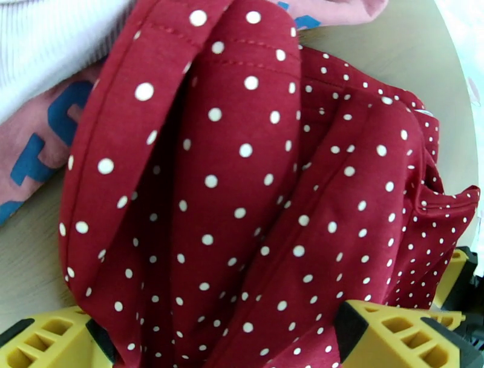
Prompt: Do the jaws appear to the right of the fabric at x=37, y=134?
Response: yep

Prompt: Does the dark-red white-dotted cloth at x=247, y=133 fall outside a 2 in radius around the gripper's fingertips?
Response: yep

